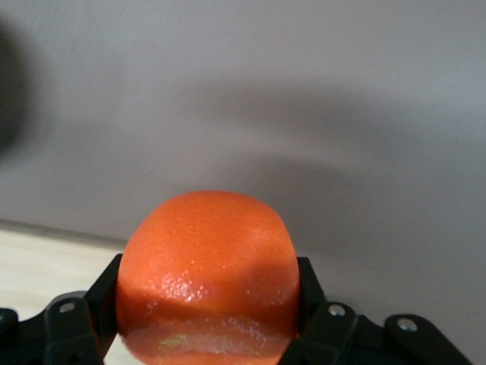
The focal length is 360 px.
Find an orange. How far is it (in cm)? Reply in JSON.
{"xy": [208, 291], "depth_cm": 11.9}
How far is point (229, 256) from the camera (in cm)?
12.4
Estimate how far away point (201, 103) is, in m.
0.287
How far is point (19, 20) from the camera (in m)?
0.274
